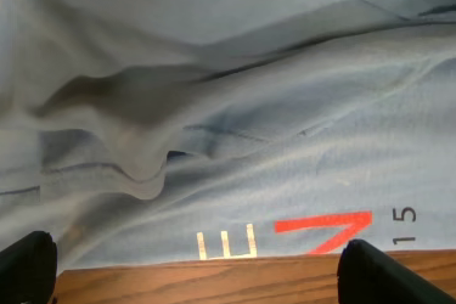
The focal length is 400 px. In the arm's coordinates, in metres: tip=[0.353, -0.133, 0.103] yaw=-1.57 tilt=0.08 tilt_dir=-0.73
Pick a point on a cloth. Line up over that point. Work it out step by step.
Cloth: at (201, 82)
Spot straight below the gripper: (187, 107)
Offset right in the image ≈ 0.007 m
Offset up in the image ≈ 0.010 m
Image right, in the arm's axes = (cos(yaw), sin(yaw)) = (cos(-1.57), sin(-1.57)) = (0.001, -1.000)
Image up, in the arm's axes = (-sin(yaw), cos(yaw)) = (1.000, 0.001)
Move = offset right · image right + offset up · image up = 0.007 · (0.001, -1.000) + 0.010 · (1.000, 0.001) = (0.010, -0.007) m
Target = tip + move = (0.353, -0.133) + (0.010, -0.007) = (0.363, -0.140) m
Distance to move = √(0.010² + (-0.007)²) = 0.012 m
Lined up to begin with (within 0.02 m)? 0.012 < 0.02, so yes
